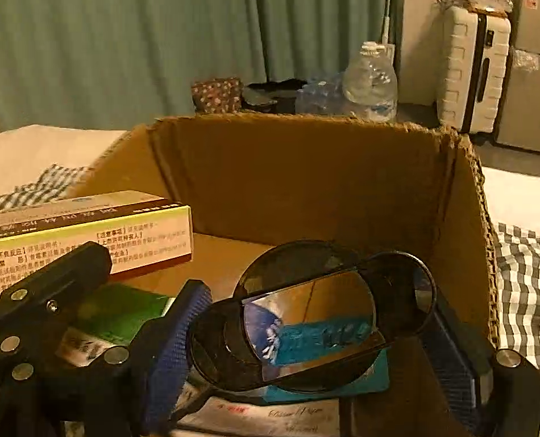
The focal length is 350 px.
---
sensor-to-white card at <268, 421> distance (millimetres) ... 218
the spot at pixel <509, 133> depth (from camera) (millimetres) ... 1335
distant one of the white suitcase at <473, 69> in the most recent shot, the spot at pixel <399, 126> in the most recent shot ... white suitcase at <473, 69> in the most recent shot
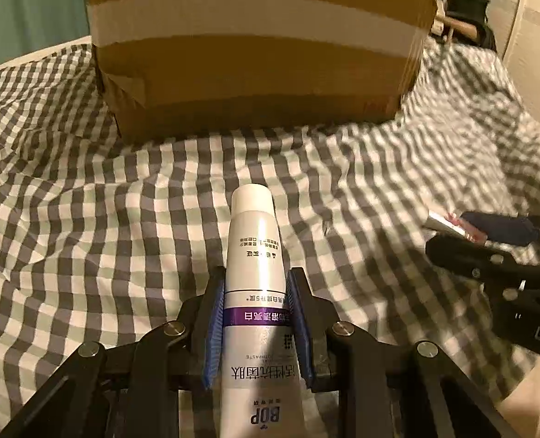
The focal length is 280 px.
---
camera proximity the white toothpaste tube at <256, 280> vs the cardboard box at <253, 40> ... white toothpaste tube
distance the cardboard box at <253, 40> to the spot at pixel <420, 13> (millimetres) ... 144
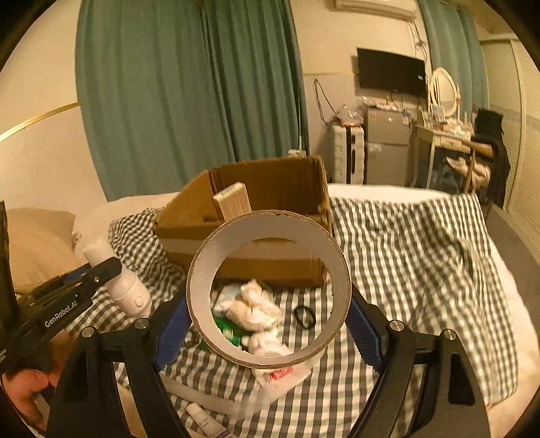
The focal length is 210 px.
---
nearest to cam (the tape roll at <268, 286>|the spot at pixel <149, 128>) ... tape roll at <268, 286>
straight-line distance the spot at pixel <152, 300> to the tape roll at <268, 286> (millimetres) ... 230
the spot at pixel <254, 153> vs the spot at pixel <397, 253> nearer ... spot at pixel <397, 253>
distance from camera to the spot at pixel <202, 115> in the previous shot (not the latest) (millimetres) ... 202
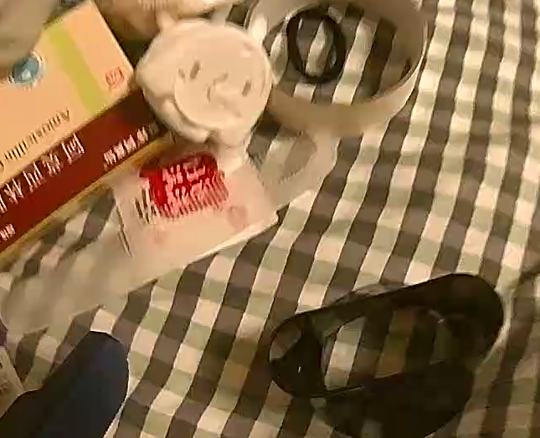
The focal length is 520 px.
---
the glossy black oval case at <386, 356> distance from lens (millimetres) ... 186
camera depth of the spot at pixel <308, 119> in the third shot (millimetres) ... 1876
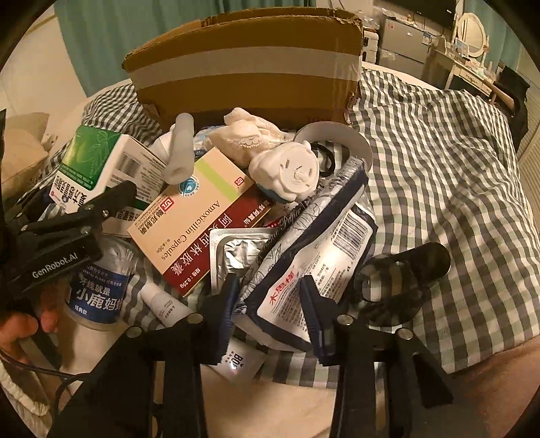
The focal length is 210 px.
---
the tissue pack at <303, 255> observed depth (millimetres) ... 117
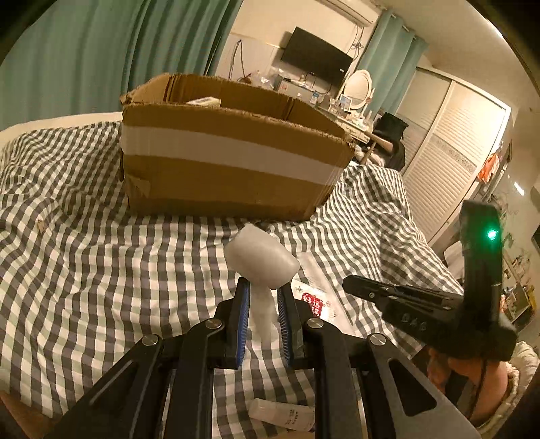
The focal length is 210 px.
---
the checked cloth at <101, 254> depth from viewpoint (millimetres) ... 170
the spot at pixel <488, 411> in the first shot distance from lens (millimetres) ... 60
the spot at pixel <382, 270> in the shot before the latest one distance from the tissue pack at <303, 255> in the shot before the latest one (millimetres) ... 84
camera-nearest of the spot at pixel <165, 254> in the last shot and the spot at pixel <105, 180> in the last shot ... spot at pixel <165, 254> in the last shot
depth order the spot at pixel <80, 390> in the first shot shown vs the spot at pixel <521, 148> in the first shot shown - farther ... spot at pixel <521, 148> in the first shot shown
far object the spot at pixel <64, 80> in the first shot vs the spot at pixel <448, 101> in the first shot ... spot at pixel <448, 101> in the first shot
